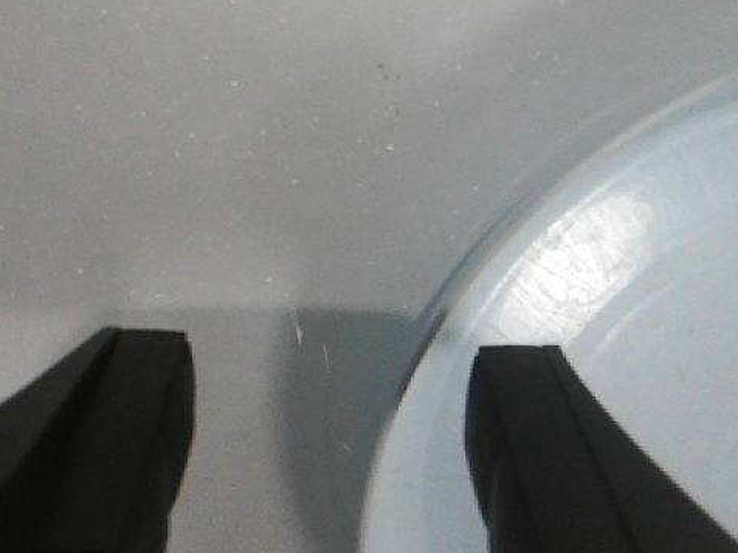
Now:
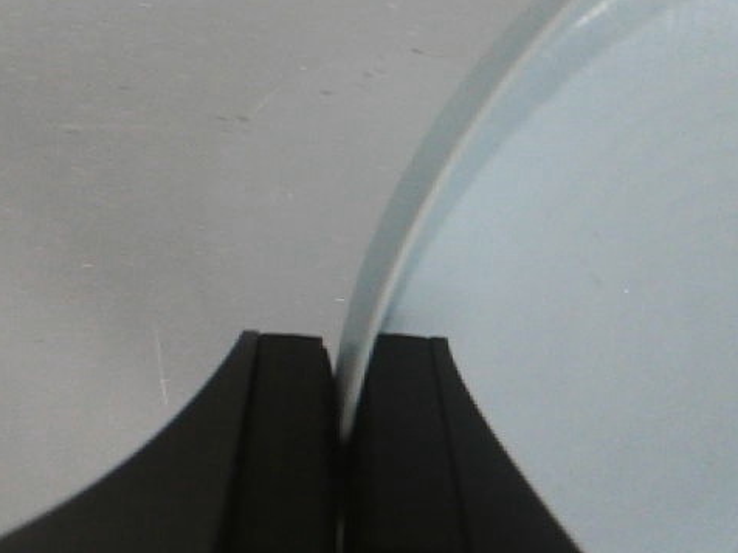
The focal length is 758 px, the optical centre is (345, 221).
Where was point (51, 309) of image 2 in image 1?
out of view
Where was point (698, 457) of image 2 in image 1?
out of view
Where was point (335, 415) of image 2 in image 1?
on the gripper
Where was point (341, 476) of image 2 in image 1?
on the gripper
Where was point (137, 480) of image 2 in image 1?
on the gripper
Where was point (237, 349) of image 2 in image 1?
on the gripper
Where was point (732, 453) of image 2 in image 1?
out of view
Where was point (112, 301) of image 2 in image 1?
out of view
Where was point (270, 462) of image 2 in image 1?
on the gripper
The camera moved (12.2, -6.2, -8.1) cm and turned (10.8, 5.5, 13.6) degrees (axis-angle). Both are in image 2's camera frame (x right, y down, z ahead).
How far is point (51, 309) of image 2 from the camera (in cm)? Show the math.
In image 1: out of view, so can't triangulate
Depth ≈ 22.6 cm
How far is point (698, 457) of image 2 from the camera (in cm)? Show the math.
In image 1: out of view, so can't triangulate
Depth ≈ 16.1 cm
